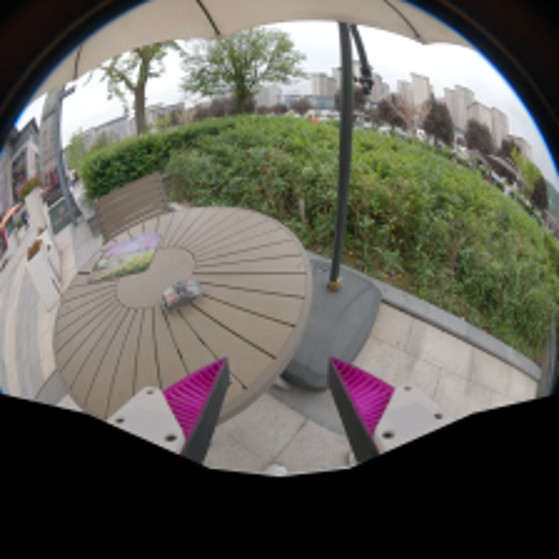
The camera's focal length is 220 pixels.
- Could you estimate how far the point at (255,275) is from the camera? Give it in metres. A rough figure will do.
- 0.52 metres
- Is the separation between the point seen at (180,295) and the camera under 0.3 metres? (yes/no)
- no
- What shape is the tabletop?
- Round
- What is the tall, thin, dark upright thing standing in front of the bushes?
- It is a pole that appears to hold up a patio umbrella.
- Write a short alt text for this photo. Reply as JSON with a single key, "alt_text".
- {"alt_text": "Fisheye view from a gripper of an outdoor patio table beside green bushes, with tall buildings in the distance."}
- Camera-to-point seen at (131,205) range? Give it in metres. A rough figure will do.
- 1.07 metres
